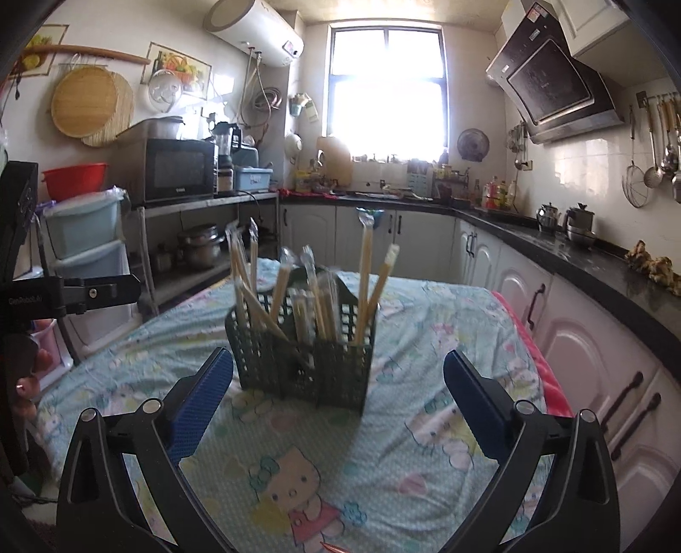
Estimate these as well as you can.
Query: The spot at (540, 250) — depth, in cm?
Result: About 51.0 centimetres.
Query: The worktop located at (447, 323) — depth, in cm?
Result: About 50.1 centimetres.
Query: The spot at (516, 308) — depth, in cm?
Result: About 66.1 centimetres.
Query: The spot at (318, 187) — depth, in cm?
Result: About 193.7 centimetres.
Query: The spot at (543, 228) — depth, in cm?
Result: About 92.7 centimetres.
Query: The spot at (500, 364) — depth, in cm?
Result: About 35.4 centimetres.
